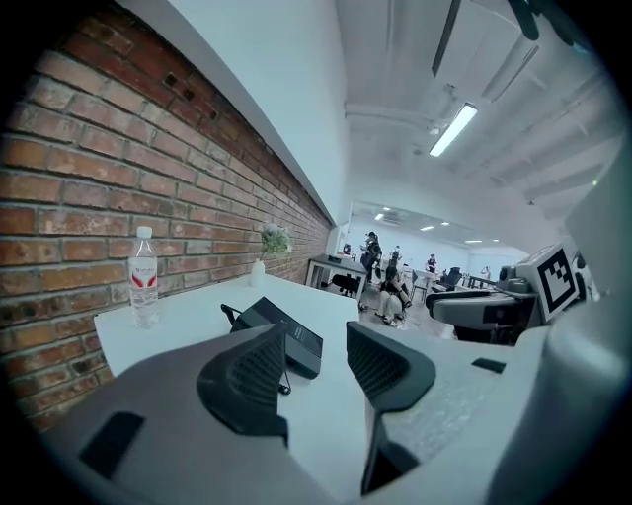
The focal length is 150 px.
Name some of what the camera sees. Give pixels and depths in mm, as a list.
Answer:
- telephone [303,347]: 285 mm

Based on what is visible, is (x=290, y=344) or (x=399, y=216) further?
(x=399, y=216)

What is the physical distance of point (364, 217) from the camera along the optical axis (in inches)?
175.00

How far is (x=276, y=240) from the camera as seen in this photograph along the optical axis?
666mm

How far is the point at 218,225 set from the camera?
1.756ft

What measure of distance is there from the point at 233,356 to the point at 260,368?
23 millimetres

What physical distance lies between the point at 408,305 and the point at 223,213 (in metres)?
2.88

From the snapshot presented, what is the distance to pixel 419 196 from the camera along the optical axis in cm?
278.9

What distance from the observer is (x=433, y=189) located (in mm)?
2677

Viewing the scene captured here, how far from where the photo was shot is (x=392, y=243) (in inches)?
167.06

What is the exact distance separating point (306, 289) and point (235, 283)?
362 mm

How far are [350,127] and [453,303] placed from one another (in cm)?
301.7

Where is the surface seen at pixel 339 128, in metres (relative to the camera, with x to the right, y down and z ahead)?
(0.256, -1.470, 1.485)

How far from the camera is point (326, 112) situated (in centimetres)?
97.6

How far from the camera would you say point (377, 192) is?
9.907 feet

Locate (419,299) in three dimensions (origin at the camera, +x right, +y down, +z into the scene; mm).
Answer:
(2845, 1346, 3636)

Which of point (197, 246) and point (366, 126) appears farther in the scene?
point (366, 126)

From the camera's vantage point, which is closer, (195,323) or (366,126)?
(195,323)
